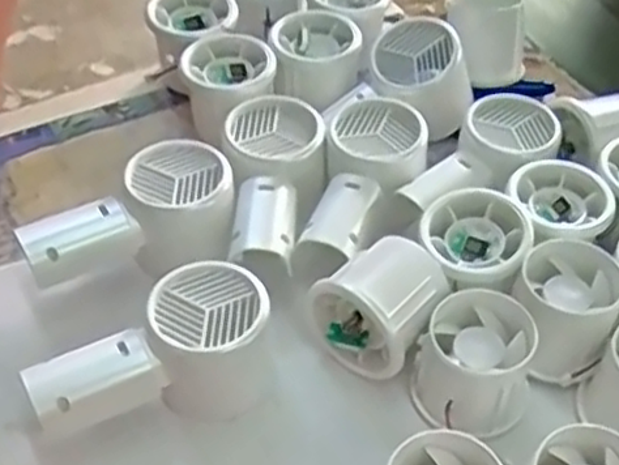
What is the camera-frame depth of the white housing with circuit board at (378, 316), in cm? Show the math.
Opposite edges: (325, 348), (442, 269)
Real size parallel to the image plane ≈ 7.1 cm
Apparent size = √((442 - 325)² + (348 - 269)²) = 141 px
Focal length ≈ 840 px
Depth = focal length × real size / apparent size = 840 × 7.1 / 141 = 42.3 cm
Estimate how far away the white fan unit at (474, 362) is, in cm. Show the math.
Opposite edges: (478, 288), (479, 438)
Real size parallel to the image plane ≈ 7.2 cm
Apparent size = √((479 - 478)² + (438 - 288)²) = 150 px
Depth = focal length × real size / apparent size = 840 × 7.2 / 150 = 40.3 cm
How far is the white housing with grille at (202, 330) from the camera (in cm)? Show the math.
Opposite edges: (209, 260), (209, 419)
Real size parallel to the image plane ≈ 7.6 cm
Apparent size = 419 - 260 = 159 px
Depth = focal length × real size / apparent size = 840 × 7.6 / 159 = 40.2 cm
